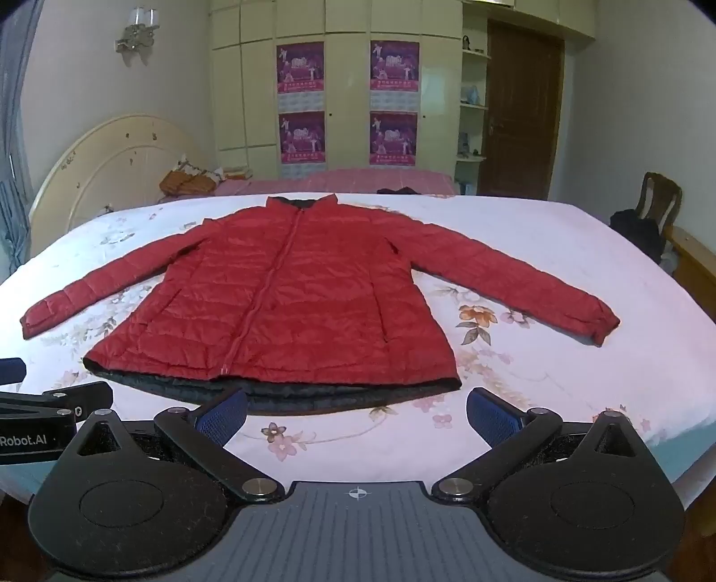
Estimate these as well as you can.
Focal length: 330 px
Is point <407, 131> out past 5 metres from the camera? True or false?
False.
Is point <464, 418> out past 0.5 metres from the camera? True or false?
False.
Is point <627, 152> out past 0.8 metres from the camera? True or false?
True.
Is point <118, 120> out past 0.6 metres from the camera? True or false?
True.
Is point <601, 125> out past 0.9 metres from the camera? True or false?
True.
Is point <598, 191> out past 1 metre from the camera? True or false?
True.
